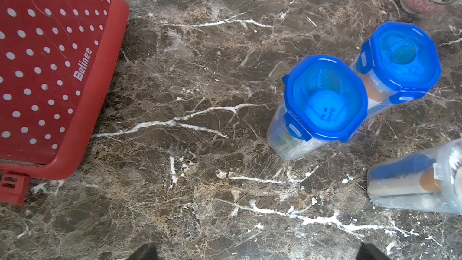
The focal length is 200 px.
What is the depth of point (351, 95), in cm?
20.6
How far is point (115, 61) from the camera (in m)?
0.31
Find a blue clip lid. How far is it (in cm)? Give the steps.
Pixel: (325, 92)
Endpoints: (325, 55), (325, 140)
Apparent size = 140 - 55 = 85 px
Actual size: about 8.4 cm
Distance = focal length * actual size / apparent size = 200 * 8.4 / 85 = 19.8 cm
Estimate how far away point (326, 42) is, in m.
0.40
